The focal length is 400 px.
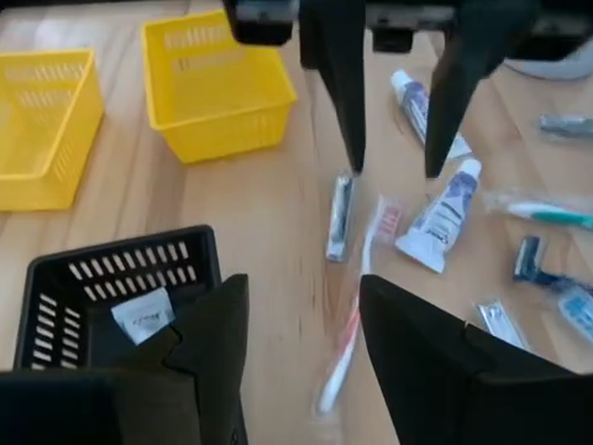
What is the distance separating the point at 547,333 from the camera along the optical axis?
265 millimetres

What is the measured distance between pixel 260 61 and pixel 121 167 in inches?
6.47

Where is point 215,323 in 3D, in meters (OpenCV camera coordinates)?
(-0.016, 0.019, 0.076)

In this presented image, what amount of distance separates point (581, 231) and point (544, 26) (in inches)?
6.98

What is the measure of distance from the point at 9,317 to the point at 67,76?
0.721 ft

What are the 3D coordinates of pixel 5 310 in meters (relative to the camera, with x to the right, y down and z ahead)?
(-0.205, 0.062, 0.265)

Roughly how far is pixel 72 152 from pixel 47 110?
0.10 metres

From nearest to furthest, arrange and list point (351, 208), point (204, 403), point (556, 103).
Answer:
point (204, 403) < point (351, 208) < point (556, 103)

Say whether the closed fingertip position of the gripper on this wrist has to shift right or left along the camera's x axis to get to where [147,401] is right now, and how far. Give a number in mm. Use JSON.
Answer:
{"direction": "left", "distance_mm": 19}

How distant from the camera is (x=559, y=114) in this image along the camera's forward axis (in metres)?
0.38

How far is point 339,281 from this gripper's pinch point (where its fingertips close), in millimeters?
177

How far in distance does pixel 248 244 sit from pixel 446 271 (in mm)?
143

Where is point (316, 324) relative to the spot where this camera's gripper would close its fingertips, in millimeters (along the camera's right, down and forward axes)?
(10, 47, 156)

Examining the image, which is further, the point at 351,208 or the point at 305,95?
the point at 305,95

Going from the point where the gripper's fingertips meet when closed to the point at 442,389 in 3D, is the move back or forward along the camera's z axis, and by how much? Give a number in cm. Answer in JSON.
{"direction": "back", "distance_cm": 4.3}

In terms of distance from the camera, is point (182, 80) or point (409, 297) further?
point (182, 80)

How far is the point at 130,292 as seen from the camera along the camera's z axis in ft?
0.87

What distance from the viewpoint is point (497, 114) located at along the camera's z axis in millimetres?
383

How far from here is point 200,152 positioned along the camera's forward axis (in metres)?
0.33

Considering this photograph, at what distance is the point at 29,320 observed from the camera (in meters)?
0.21

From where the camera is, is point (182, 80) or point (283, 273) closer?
point (283, 273)

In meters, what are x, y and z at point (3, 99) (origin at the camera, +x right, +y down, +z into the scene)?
(-0.277, -0.116, 0.357)

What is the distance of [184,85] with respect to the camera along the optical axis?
397mm

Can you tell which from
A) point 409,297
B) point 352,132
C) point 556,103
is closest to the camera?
point 409,297

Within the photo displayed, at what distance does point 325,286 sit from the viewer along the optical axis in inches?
11.08

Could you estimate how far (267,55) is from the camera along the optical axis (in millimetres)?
357

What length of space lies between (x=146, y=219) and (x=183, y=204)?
0.03 m
